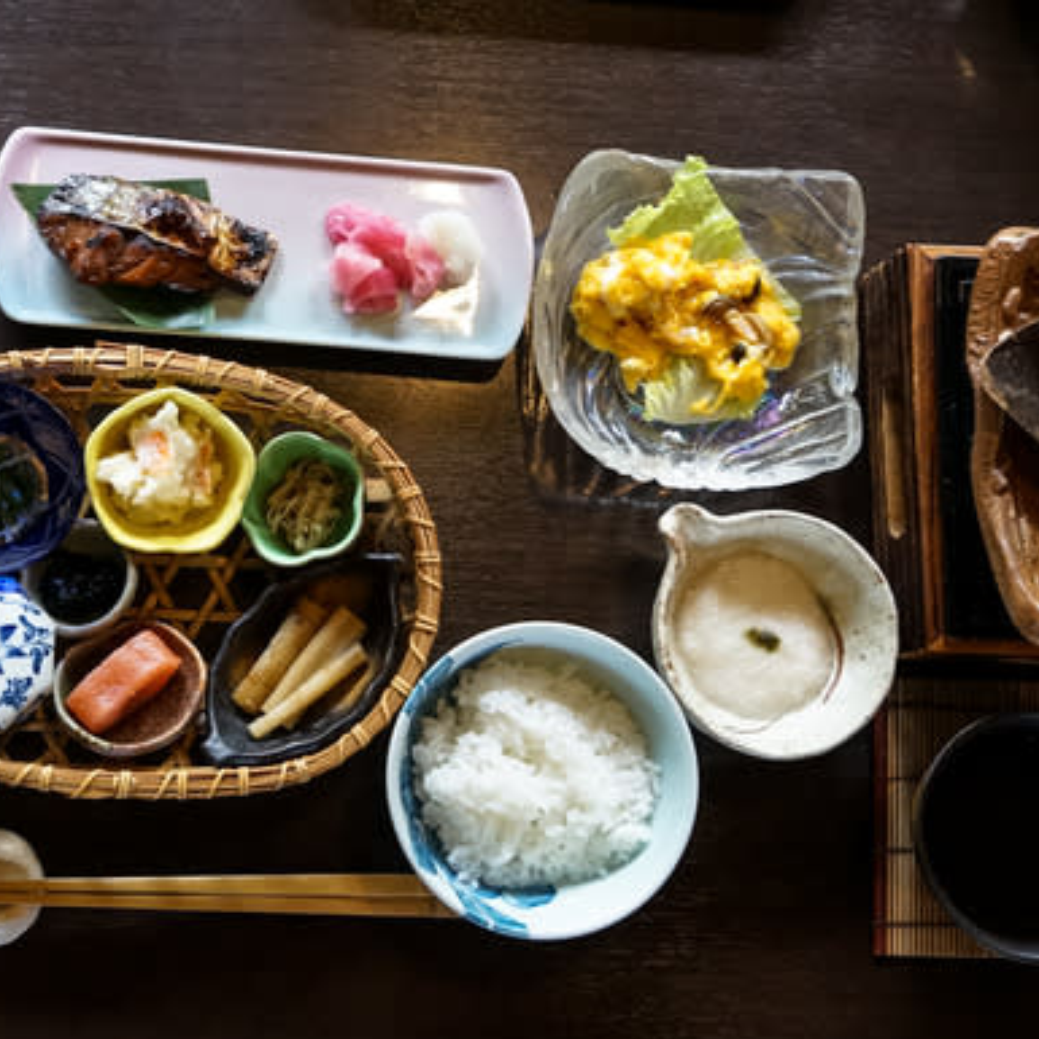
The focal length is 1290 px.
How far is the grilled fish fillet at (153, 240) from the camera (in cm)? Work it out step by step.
Endpoints: (34, 224), (277, 243)
True span: about 9.5 cm
Span in pixels = sqrt((277 - 34)^2 + (243 - 224)^2) = 244 px
Distance = focal length * true span / span in pixels = 1290 * 9.5 / 244 = 50.2 cm
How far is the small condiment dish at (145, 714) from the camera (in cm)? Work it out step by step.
Endpoints: (52, 691), (205, 691)
True span: about 5.9 cm
Span in pixels = 205 - 52 = 153 px
Distance = focal length * true span / span in pixels = 1290 * 5.9 / 153 = 49.7 cm
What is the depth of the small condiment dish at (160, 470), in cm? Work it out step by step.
Endpoints: (85, 468), (255, 468)
True span: about 6.3 cm
Span in pixels = 255 - 85 = 170 px
Distance = focal length * true span / span in pixels = 1290 * 6.3 / 170 = 47.8 cm
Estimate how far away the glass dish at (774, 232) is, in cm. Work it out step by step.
Endpoints: (695, 158), (695, 492)
True span: about 13.8 cm
Span in pixels = 492 - 158 = 334 px
Distance = focal length * true span / span in pixels = 1290 * 13.8 / 334 = 53.3 cm
